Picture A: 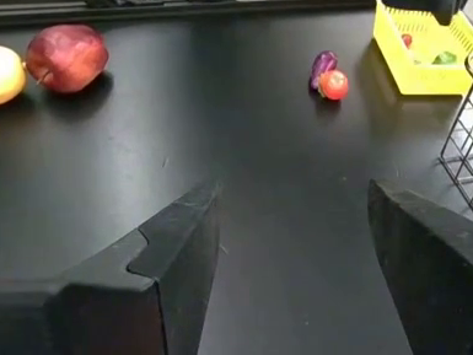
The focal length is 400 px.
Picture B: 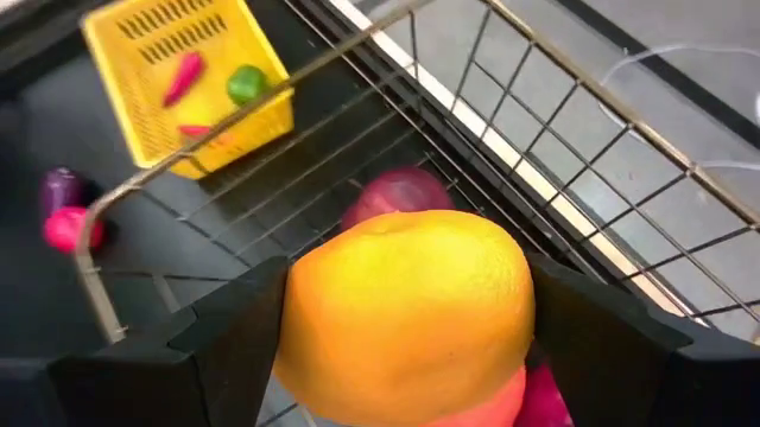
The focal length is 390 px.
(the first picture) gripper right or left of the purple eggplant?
left
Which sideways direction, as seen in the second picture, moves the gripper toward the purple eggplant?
left
